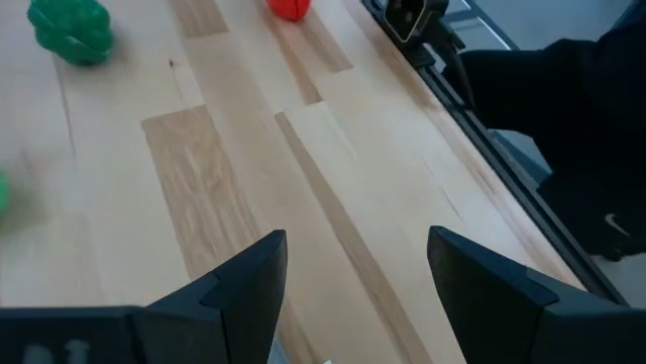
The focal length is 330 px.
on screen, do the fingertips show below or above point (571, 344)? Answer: Above
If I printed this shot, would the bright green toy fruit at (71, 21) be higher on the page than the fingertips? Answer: Yes
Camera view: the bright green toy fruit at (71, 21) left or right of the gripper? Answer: Left
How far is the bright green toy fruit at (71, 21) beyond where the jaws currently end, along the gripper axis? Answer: 14.6 cm
